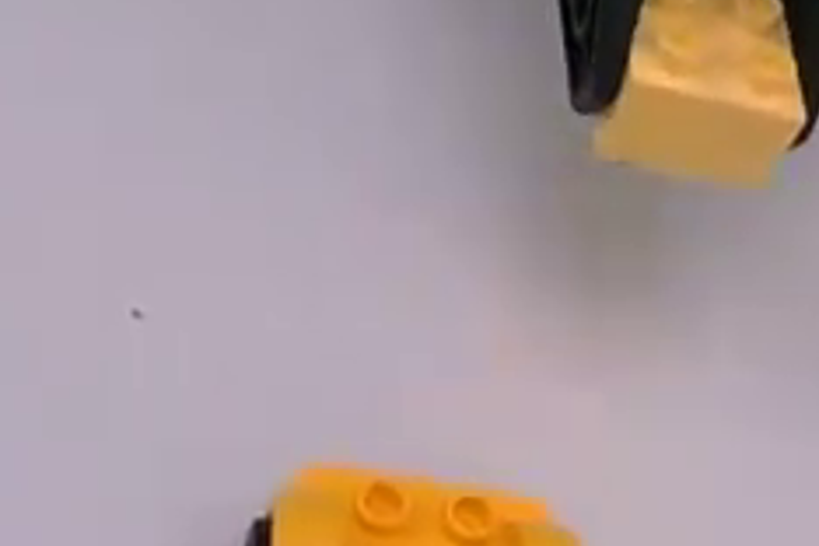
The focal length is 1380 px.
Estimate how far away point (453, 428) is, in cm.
28.0
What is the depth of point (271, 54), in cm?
32.7
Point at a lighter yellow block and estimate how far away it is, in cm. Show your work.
Pixel: (708, 106)
Edge pixels: (632, 60), (801, 104)
Size in the image = sqrt((801 - 632)^2 + (104 - 60)^2) = 175 px
Physical size: about 3.0 cm
Distance = focal length * physical size / size in the image = 1380 * 3.0 / 175 = 23.7 cm
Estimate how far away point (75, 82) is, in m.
0.311
